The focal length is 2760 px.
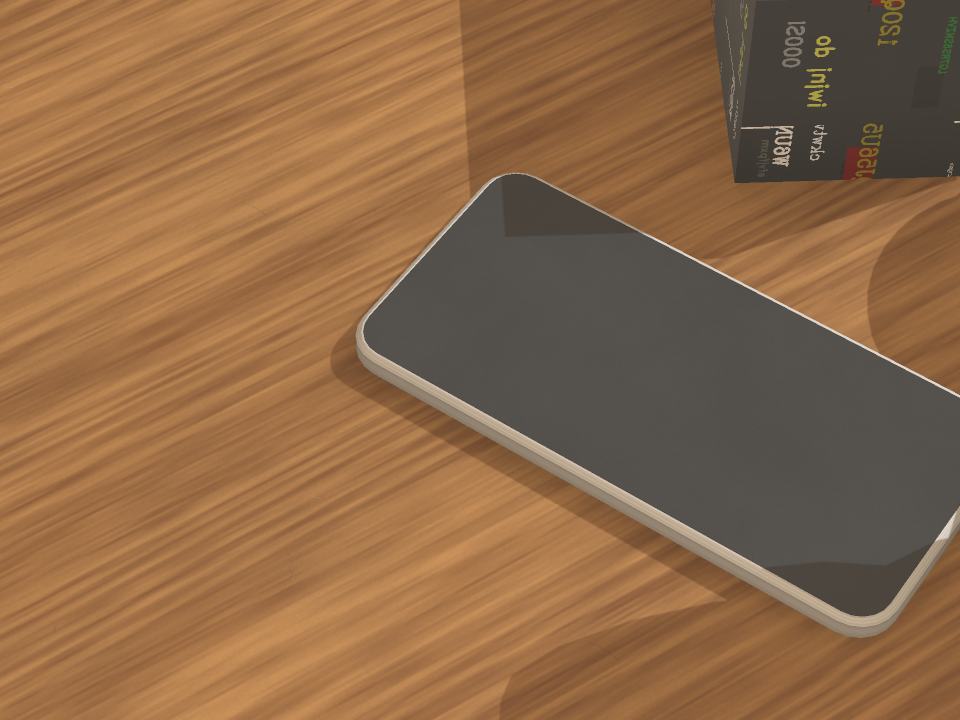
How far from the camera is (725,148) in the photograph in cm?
77.2

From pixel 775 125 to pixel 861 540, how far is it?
126mm

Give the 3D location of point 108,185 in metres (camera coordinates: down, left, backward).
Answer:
(-0.048, 0.102, -0.762)

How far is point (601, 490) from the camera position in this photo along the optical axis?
69.3 cm

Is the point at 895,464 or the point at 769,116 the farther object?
the point at 769,116

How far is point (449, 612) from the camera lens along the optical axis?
678 millimetres

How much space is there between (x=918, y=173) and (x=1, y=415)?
25.8cm

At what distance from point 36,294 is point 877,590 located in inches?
9.32

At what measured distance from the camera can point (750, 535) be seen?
2.240ft

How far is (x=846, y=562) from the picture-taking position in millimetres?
678

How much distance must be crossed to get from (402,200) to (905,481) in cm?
16.2

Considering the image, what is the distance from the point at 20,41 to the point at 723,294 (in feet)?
0.723

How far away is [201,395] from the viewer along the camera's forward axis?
718 mm

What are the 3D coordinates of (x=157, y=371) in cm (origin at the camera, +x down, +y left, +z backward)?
(0.3, 8.4, -72.3)

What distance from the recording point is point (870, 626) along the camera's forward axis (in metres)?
0.669

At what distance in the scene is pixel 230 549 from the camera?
68.9 centimetres

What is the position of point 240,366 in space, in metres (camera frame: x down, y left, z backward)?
(0.002, 0.063, -0.724)

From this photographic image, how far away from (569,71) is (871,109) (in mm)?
94

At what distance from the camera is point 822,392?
0.710 metres

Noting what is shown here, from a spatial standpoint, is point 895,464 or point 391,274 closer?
point 895,464

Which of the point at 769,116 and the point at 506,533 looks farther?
the point at 769,116
